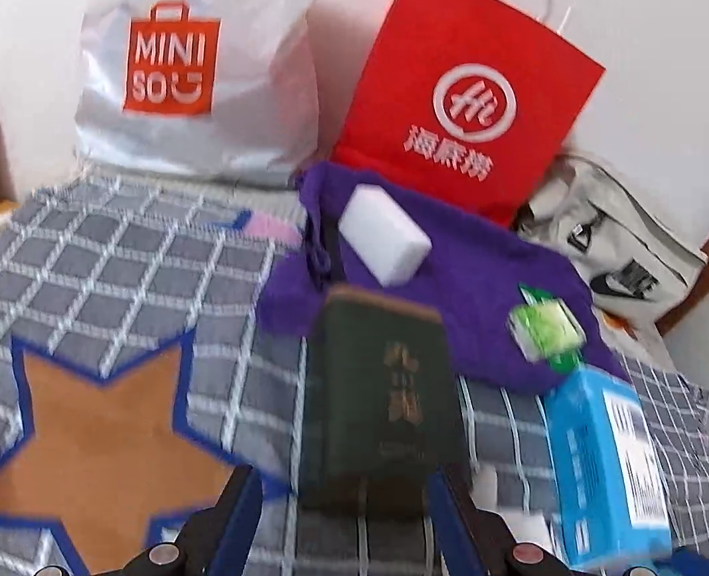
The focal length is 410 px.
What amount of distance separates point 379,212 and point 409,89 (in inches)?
5.85

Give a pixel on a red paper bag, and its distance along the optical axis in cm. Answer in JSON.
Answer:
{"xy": [459, 104], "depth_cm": 38.0}

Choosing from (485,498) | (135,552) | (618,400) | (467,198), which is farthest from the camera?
(467,198)

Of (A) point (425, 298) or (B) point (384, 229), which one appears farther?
(A) point (425, 298)

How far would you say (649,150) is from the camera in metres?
0.497

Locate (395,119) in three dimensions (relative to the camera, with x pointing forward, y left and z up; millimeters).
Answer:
(399, -43, 177)

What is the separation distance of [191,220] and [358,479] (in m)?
0.263

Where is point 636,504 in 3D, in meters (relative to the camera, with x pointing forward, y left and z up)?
(0.208, -0.205, -0.140)

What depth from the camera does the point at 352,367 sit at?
0.202 meters

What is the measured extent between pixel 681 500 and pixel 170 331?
1.766 ft

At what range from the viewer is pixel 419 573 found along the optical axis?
18.8cm

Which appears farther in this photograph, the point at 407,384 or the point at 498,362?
the point at 498,362

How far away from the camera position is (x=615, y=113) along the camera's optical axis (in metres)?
0.470

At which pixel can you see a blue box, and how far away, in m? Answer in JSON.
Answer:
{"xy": [605, 462], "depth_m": 0.230}

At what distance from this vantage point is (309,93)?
1.199ft

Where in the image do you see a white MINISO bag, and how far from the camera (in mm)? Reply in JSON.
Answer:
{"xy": [200, 58], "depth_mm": 270}

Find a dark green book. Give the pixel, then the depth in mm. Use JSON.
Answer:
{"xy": [386, 403], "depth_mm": 192}

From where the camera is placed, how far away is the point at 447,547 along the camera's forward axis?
8.2cm

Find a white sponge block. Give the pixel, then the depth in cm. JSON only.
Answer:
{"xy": [386, 235], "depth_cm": 33.3}

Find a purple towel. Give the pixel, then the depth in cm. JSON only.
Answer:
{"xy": [472, 283], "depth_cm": 41.2}

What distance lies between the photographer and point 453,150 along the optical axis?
1.364 ft

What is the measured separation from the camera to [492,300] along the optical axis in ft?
1.326

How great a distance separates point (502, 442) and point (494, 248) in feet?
0.824
